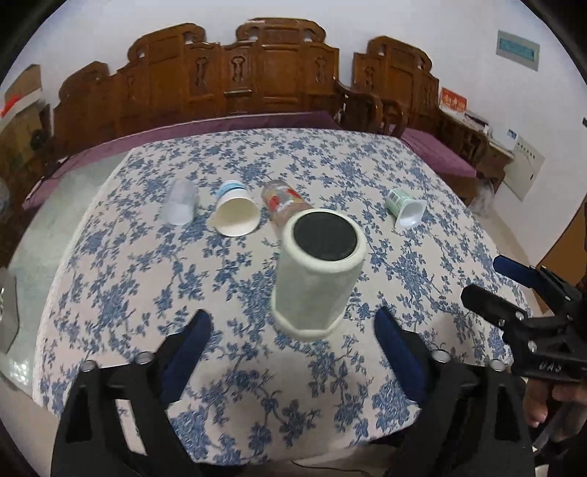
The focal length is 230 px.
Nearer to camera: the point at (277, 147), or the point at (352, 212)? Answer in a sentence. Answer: Depth-wise, of the point at (277, 147) and the point at (352, 212), the nearer is the point at (352, 212).
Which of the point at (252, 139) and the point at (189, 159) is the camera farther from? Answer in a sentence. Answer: In terms of distance to the camera, between the point at (252, 139) and the point at (189, 159) the larger belongs to the point at (252, 139).
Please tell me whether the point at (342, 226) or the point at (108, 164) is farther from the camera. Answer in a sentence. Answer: Of the point at (342, 226) and the point at (108, 164), the more remote from the camera is the point at (108, 164).
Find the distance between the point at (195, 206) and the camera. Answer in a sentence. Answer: Along the camera's viewing axis, the point at (195, 206) is 39.7 centimeters out.
